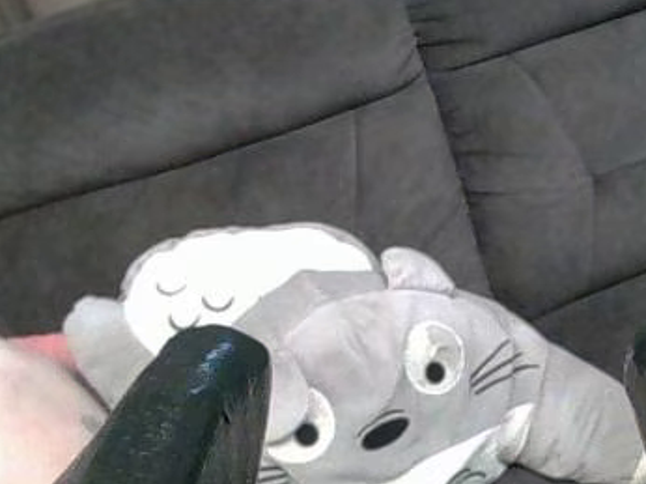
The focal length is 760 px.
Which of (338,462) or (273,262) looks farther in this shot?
(273,262)

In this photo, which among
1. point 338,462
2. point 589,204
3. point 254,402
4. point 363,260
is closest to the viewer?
point 254,402

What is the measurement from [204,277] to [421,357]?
0.741 ft

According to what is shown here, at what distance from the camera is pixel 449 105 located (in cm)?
90.8

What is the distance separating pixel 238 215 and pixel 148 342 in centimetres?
23.9

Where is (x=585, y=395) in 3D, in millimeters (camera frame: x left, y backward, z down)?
(-225, -622, 131)

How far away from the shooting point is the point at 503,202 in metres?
0.877

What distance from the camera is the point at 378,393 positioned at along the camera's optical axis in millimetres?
566

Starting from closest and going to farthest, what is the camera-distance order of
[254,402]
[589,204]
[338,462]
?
1. [254,402]
2. [338,462]
3. [589,204]

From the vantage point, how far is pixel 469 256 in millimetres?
888

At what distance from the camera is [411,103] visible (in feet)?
2.971

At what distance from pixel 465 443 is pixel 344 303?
5.92 inches

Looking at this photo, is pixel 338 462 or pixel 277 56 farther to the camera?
pixel 277 56

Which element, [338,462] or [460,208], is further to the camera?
[460,208]

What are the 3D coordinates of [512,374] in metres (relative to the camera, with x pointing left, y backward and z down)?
(-0.159, -0.617, 0.111)

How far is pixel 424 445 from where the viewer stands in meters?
0.578

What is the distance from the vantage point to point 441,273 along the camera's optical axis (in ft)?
2.087

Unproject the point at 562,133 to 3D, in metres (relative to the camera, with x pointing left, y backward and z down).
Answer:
(-0.278, -0.866, -0.125)

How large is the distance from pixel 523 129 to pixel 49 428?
590 millimetres

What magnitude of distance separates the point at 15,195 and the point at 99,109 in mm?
139

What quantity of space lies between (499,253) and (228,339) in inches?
32.20

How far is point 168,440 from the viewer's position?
0.225ft

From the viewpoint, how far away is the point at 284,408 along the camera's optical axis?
0.552 metres
